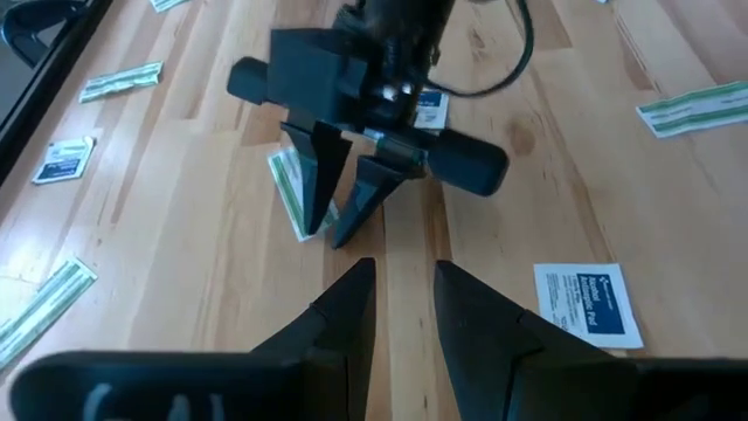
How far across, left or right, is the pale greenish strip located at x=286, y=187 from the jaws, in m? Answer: Estimate: 0.084 m to the left.
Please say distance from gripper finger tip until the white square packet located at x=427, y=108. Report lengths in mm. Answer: Around 247 mm to the white square packet located at x=427, y=108.
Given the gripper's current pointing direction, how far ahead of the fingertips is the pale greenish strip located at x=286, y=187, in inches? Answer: It's 7.8 in.
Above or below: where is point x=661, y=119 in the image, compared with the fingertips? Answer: Point x=661, y=119 appears above the fingertips in the image.
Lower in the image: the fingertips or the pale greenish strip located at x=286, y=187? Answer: The fingertips are lower in the image.
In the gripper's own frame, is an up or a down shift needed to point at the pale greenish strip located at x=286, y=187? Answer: To aim directly at the pale greenish strip located at x=286, y=187, the end effector must shift, in its own frame, down.
